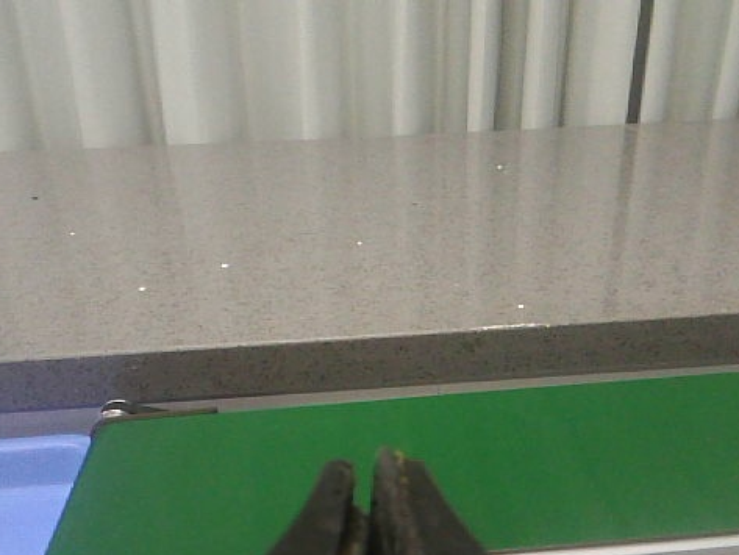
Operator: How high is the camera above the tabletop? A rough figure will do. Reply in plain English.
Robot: The camera is at 34 cm.
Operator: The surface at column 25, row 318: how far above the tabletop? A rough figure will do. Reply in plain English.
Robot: It's 9 cm up.
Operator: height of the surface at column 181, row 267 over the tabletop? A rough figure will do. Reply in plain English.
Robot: Its height is 9 cm.
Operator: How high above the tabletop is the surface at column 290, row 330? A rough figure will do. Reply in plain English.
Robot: Its height is 9 cm.
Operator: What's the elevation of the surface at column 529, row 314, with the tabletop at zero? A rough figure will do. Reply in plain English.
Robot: It's 9 cm up.
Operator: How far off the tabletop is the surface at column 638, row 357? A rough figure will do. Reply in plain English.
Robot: Its height is 6 cm.
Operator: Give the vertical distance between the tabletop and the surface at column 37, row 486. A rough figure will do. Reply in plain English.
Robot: Its height is 0 cm.
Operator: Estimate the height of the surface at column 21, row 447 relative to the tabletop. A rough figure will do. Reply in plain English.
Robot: It's 3 cm up.
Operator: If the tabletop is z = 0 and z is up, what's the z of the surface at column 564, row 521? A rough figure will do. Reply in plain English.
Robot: It's 7 cm up.
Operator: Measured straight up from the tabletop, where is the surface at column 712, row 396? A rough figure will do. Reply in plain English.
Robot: Its height is 7 cm.
